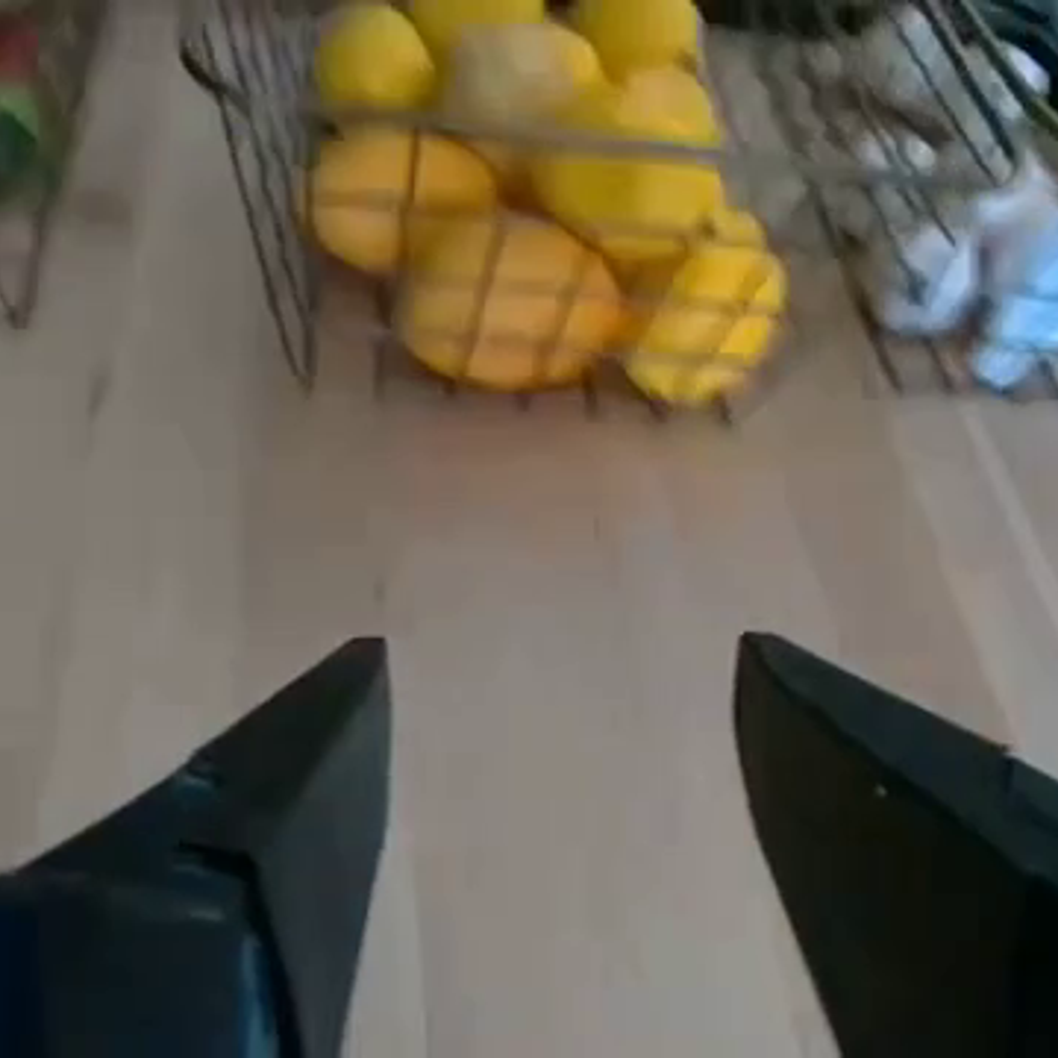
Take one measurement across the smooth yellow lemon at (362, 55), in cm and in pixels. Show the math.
True span ≈ 4.5 cm
Edges: (315, 55), (427, 55)
Span in pixels = 427 − 315 = 112 px
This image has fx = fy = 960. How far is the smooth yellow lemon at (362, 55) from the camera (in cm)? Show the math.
Distance = focal length × true span ÷ span in pixels = 960 × 4.5 ÷ 112 = 38.6 cm
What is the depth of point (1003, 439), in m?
0.37
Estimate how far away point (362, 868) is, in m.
0.09
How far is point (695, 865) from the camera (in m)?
0.25
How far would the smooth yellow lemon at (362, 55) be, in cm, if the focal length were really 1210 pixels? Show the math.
Distance = focal length × true span ÷ span in pixels = 1210 × 4.5 ÷ 112 = 48.6 cm
